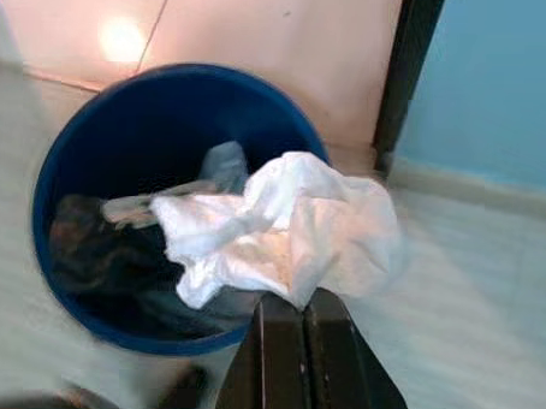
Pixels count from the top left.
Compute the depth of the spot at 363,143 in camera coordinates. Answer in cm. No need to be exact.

80

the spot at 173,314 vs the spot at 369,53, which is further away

spot at 369,53

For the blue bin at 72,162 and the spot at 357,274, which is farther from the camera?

blue bin at 72,162

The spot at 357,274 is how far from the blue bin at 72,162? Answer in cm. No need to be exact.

47

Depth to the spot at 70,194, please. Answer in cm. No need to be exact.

51

